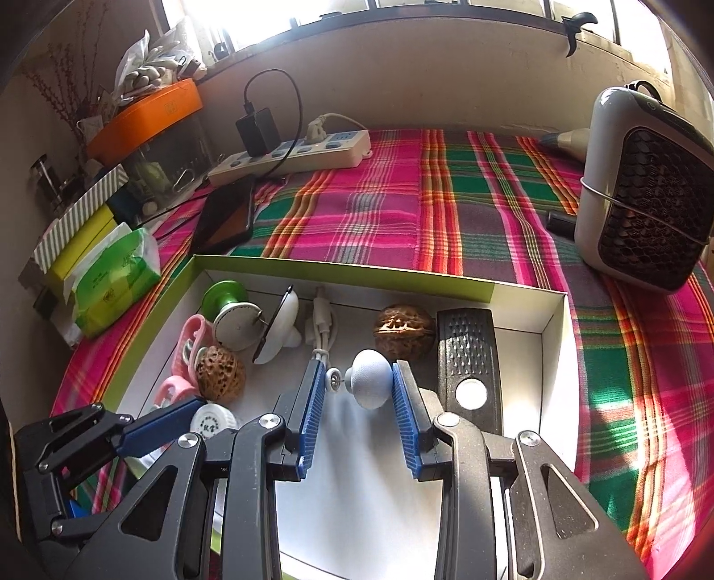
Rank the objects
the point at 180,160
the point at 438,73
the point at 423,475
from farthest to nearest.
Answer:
the point at 180,160 → the point at 438,73 → the point at 423,475

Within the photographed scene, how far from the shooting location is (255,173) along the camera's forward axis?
13.32 inches

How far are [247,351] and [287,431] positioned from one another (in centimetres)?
9.6

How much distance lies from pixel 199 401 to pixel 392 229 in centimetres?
17.7

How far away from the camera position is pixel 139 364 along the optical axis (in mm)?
144

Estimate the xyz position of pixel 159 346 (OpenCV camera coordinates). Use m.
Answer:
(-0.142, 0.034, 0.160)

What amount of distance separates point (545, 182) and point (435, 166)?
0.125m

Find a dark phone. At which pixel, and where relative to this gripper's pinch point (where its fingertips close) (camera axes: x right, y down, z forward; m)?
[226, 217], offset (-0.143, -0.127, 0.139)

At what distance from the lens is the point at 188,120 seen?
38.2 centimetres

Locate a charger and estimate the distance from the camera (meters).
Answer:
[259, 132], 0.312 meters

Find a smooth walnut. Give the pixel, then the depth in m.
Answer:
(404, 333), 0.120 m

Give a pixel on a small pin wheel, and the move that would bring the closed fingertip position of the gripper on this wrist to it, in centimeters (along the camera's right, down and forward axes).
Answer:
(371, 378), offset (0.5, -0.5, -2.2)

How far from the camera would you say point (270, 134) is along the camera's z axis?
1.081ft

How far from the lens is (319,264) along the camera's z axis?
0.144m

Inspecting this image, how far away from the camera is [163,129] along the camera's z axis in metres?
0.320

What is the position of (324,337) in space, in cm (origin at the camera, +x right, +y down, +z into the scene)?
(-1.7, 2.0, 14.5)

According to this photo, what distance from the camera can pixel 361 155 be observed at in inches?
12.06

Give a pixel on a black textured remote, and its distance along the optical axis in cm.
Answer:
(469, 353), 10.9 cm

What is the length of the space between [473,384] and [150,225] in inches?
20.11

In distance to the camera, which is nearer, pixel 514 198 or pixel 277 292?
pixel 277 292

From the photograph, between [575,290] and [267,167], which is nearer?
[575,290]

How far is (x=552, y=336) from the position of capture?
0.355 ft

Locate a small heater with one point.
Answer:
(647,188)
